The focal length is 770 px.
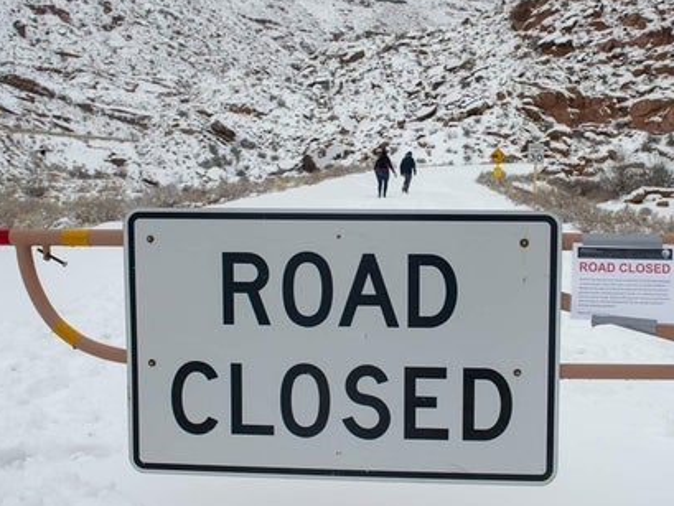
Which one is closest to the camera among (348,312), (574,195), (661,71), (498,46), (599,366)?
(348,312)

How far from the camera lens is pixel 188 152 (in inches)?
1874

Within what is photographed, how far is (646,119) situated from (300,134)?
24.3 meters

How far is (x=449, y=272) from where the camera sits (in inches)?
89.3

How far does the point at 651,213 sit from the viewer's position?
774 inches

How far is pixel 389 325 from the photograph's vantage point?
7.58ft

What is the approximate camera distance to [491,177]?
28467mm

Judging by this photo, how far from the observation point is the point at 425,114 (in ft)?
161

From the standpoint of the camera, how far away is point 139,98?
2284 inches

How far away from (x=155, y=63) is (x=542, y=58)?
31.8 metres

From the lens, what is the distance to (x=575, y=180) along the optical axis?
2771 cm

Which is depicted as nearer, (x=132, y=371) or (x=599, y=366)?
(x=132, y=371)

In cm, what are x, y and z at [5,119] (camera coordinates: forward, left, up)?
(4668, 1865, 756)

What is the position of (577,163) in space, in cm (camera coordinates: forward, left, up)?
(3301, -1052, 390)

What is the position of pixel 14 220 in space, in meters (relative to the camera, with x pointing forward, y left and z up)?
(17.91, 7.00, 0.71)

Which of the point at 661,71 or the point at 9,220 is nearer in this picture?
the point at 9,220

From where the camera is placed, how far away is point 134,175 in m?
39.2

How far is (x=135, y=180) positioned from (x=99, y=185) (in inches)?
215

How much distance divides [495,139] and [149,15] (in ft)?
133

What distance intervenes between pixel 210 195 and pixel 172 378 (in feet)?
78.6

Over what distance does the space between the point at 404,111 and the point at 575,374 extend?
162 feet

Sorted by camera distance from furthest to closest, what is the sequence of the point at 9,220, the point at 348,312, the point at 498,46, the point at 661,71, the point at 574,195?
1. the point at 498,46
2. the point at 661,71
3. the point at 574,195
4. the point at 9,220
5. the point at 348,312

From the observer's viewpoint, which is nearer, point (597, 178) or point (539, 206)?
point (539, 206)
